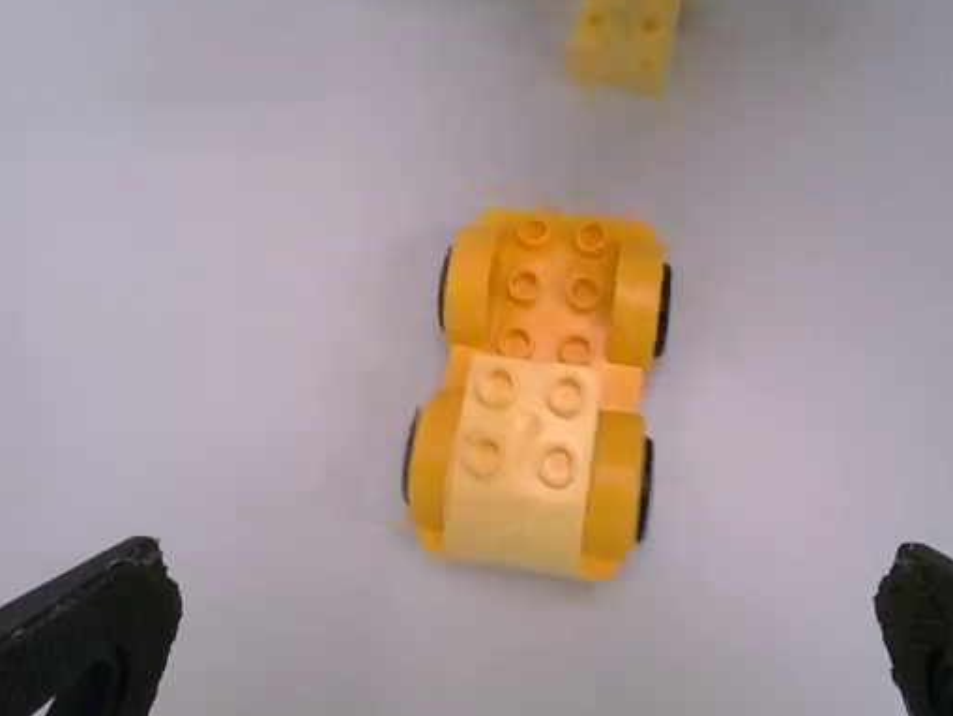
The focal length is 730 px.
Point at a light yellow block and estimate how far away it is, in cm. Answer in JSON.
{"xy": [519, 475], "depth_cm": 16.5}
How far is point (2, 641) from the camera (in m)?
0.065
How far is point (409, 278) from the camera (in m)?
0.223
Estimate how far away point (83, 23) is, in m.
0.266
